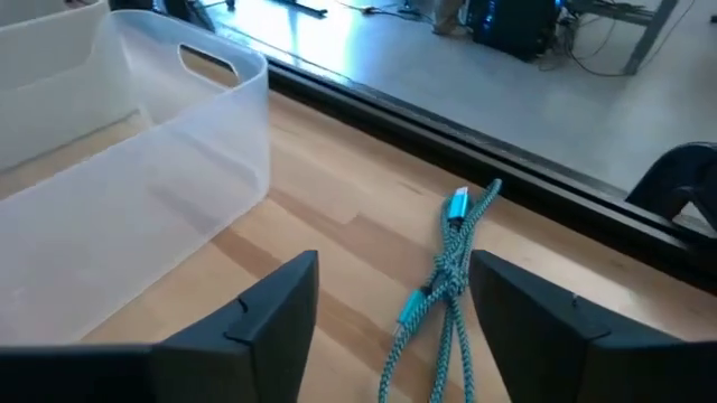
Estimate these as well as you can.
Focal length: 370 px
The straight-line distance between the gripper tips and the white bin at [110, 222] is 12.1 centimetres.
